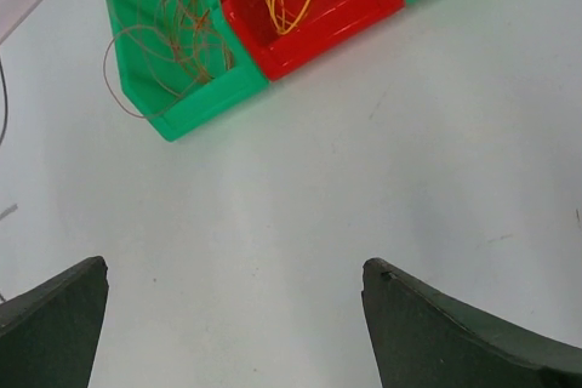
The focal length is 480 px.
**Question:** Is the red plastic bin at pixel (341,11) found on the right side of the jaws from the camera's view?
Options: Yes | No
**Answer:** Yes

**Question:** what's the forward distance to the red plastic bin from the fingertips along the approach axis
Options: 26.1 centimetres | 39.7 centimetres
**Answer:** 26.1 centimetres

